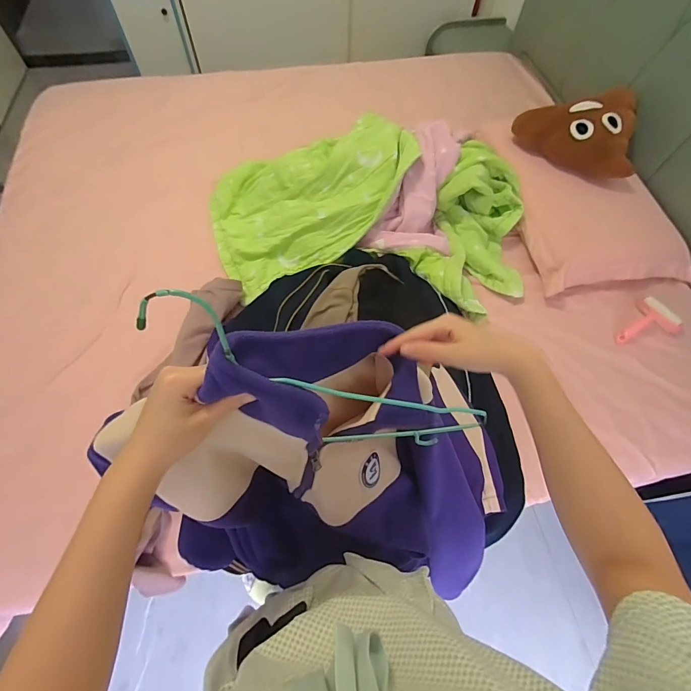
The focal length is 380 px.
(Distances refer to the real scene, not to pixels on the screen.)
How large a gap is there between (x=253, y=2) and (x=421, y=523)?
9.128 ft

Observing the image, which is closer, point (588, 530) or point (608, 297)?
point (588, 530)

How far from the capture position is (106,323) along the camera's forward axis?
3.344 feet

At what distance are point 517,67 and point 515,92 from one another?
0.333 feet

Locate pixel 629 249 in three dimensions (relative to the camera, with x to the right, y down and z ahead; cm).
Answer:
(82.2, -27.7, 109.1)

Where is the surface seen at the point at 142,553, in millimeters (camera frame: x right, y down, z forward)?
(-384, 393, 713)

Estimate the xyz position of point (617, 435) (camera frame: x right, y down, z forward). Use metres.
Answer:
(0.639, 0.210, 0.885)

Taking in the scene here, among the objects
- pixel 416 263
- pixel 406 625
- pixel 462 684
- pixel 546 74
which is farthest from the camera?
pixel 546 74

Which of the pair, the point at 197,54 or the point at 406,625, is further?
the point at 197,54

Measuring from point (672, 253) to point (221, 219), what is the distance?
133.1 centimetres

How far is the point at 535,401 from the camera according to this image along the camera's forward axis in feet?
1.198

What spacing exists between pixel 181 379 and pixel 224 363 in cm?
4.5

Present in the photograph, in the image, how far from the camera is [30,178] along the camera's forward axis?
1.191 m

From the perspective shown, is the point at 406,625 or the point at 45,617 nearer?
the point at 45,617

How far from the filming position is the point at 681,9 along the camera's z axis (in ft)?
3.573

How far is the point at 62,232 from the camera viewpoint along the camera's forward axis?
42.33 inches

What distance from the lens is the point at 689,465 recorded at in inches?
33.80

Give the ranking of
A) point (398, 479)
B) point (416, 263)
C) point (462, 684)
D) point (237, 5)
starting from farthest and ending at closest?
point (237, 5) → point (416, 263) → point (398, 479) → point (462, 684)

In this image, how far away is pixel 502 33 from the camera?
202.2 cm

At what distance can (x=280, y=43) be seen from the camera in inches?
90.80

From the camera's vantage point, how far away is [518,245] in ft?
3.713

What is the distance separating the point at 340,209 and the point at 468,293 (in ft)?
1.381

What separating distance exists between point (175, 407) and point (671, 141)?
1.625 meters
